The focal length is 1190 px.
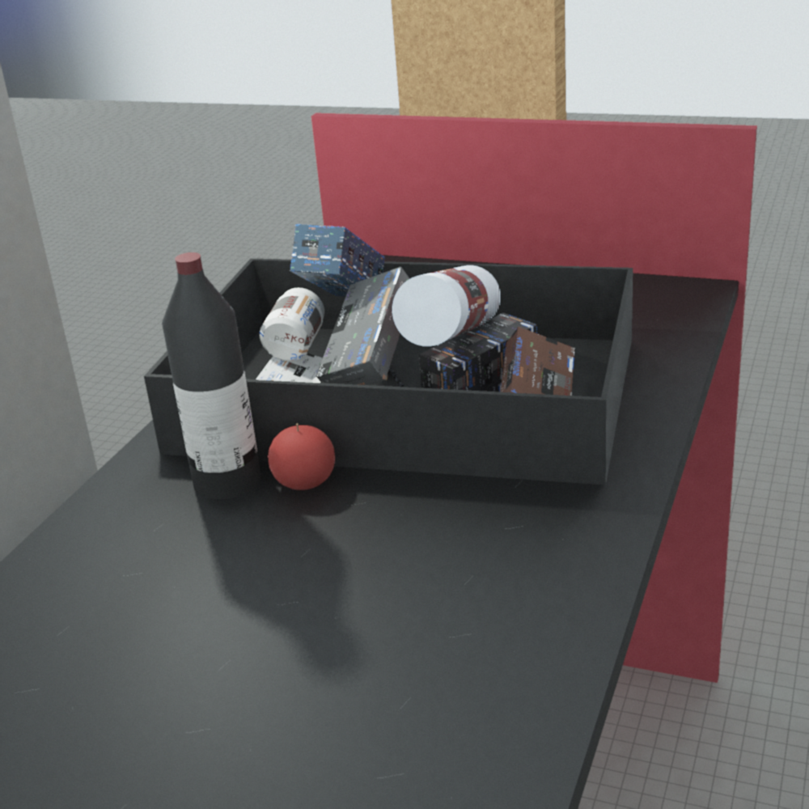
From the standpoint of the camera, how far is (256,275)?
1.893 meters

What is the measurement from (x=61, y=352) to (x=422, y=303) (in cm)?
179.8

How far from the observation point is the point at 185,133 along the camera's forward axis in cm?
619.3

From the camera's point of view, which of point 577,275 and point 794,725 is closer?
point 577,275

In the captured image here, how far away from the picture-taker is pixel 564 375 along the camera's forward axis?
5.098ft

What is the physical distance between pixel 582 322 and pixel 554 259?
0.294m

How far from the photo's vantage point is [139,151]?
5973 mm

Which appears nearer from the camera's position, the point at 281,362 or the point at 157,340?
the point at 281,362

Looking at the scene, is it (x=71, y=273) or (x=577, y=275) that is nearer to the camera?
(x=577, y=275)

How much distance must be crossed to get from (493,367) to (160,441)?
463mm

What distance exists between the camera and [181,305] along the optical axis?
1391 mm

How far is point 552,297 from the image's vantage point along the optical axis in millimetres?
1788

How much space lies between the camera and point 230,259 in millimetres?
4598

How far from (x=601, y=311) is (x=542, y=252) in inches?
12.38

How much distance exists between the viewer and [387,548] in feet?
4.539

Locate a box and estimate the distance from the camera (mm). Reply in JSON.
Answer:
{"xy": [333, 257], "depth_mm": 1610}

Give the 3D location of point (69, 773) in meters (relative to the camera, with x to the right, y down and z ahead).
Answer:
(-0.314, 0.346, 1.110)

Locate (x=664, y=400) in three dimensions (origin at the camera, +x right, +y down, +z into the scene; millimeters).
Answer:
(358, -5, 1633)
